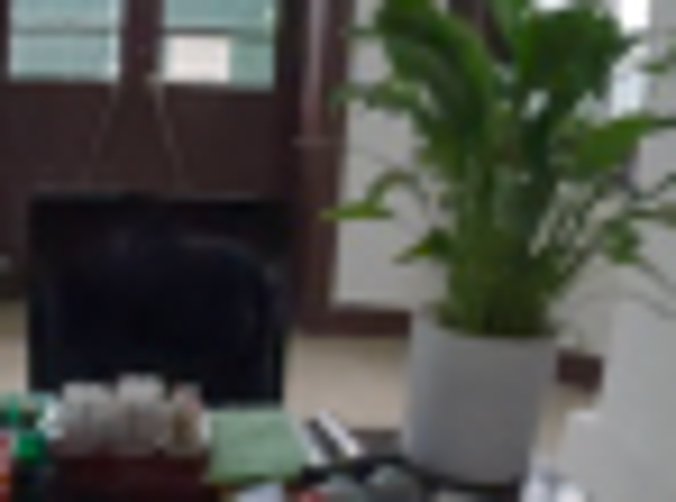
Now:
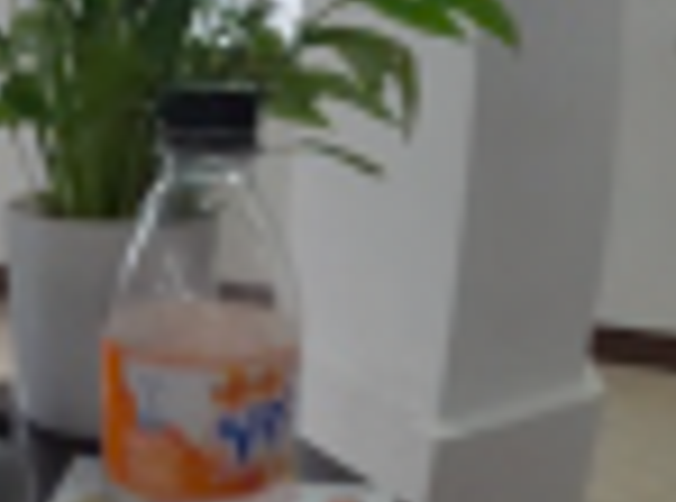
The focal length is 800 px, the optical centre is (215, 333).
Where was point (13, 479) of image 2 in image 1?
[406, 497]
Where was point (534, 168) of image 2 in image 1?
out of view
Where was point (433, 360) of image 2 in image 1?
out of view
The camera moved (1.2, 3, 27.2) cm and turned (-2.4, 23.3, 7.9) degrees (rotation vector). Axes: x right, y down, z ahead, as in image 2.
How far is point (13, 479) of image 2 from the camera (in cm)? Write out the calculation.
Match in image 1: (406, 497)
Lens distortion: too large to triangulate
Depth by eye ≈ 40.9 cm
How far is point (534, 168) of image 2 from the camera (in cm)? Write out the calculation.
Match in image 1: out of view, so can't triangulate
Depth by eye ≈ 119.1 cm
